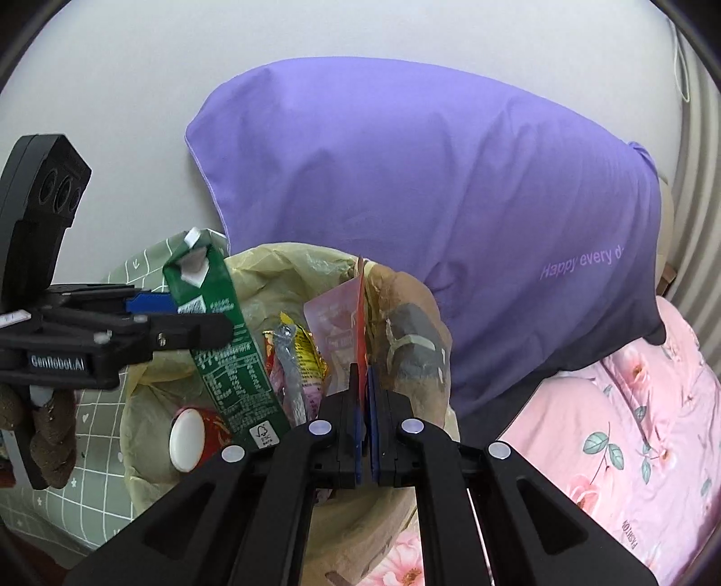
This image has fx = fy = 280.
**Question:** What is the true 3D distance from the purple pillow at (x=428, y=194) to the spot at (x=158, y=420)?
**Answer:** 309 mm

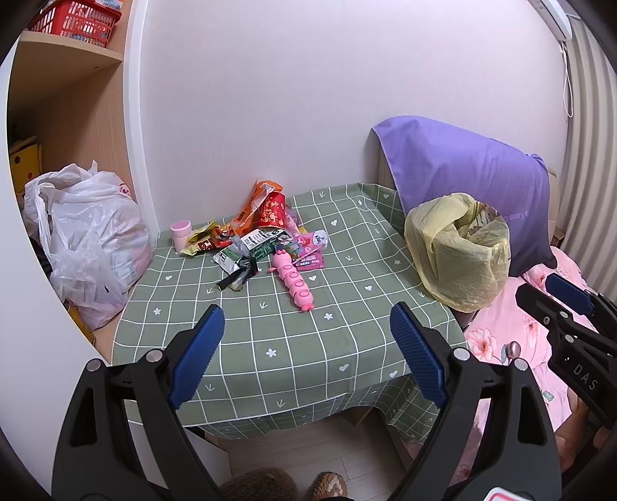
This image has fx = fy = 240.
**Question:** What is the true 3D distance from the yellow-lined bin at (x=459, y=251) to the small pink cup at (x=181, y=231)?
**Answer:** 561 mm

